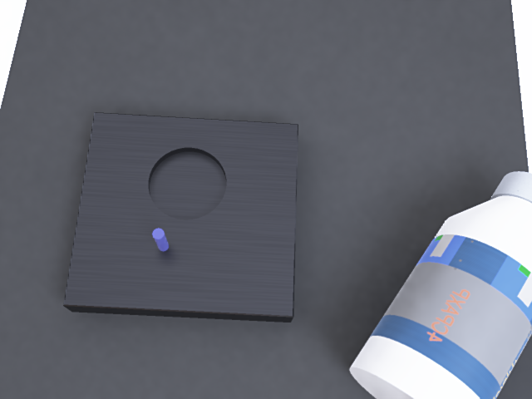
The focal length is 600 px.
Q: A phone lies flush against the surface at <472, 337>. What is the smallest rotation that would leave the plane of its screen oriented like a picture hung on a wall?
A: roughly 87 deg
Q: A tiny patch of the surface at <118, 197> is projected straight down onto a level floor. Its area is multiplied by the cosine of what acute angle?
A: roughly 0 deg
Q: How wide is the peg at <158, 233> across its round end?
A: roughly 0.5 centimetres
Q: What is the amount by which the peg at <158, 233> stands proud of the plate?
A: roughly 1.9 centimetres
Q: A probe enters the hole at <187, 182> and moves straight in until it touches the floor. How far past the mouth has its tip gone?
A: roughly 0.4 centimetres
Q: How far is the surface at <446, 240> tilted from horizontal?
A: roughly 61 deg
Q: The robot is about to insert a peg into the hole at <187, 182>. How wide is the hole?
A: roughly 3.6 centimetres
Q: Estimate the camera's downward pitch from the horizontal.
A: roughly 69 deg
